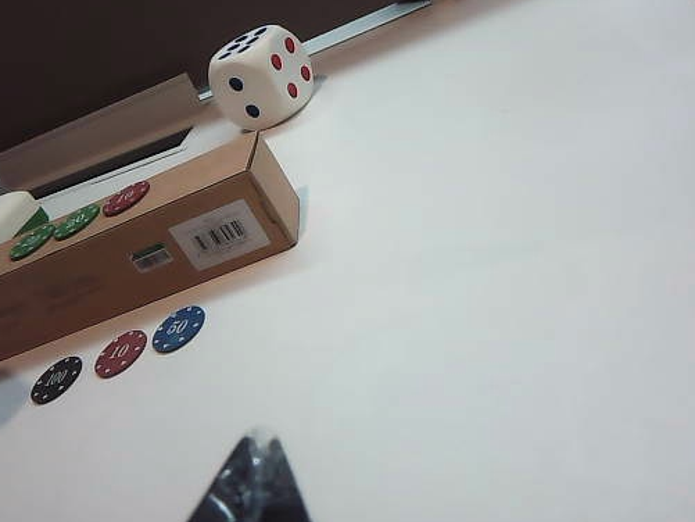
### Give me the width of the white die, please.
a. 10.9 centimetres
b. 16.3 centimetres
a.

### How do the rectangular box and the white die compare, which is closer to the camera?
a. the rectangular box
b. the white die
a.

### I want to know how far the blue chip is from the camera.
a. 41.6 centimetres
b. 65.0 centimetres
c. 26.6 centimetres
d. 101.6 centimetres
a.

### What's the straight distance from the white die at pixel (262, 74) over to the blue chip at pixel (179, 328)?
a. 28.8 centimetres
b. 19.0 centimetres
a.

